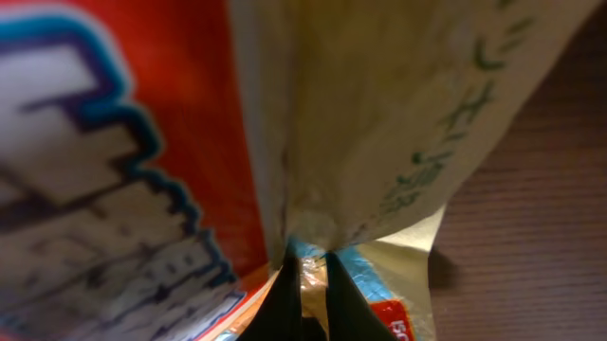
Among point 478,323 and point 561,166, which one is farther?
point 478,323

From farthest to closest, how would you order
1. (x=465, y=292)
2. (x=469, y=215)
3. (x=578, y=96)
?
1. (x=465, y=292)
2. (x=469, y=215)
3. (x=578, y=96)

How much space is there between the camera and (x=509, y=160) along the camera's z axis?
3.28 inches

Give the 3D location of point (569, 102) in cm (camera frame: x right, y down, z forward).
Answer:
(6.5, -1.6, 7.4)

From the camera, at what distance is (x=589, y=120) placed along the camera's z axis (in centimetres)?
7.7

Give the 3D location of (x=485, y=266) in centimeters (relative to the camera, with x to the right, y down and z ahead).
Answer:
(6.5, 3.4, 10.8)

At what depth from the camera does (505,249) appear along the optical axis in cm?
10.3

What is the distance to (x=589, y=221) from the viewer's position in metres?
0.097

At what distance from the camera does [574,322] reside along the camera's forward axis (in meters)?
0.130

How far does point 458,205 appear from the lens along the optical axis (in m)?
0.092

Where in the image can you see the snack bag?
[360, 113]

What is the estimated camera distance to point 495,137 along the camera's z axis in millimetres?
79

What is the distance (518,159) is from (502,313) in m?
0.078

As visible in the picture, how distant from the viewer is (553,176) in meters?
0.087

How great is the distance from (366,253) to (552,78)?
0.069 m

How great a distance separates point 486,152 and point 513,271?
0.186 feet

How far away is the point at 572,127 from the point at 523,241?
42mm

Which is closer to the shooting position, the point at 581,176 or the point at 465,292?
the point at 581,176
